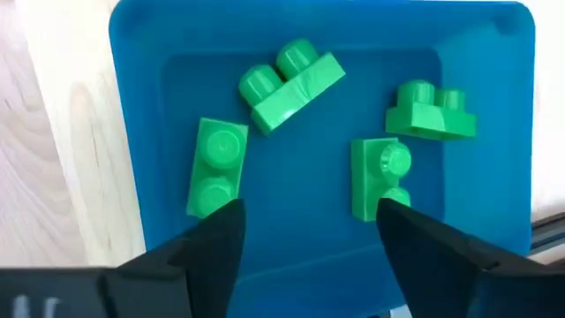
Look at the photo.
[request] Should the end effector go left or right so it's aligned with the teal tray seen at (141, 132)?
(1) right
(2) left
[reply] 2
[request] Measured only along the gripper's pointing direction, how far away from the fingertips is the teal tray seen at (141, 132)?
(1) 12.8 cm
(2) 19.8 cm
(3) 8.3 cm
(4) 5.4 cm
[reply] 4
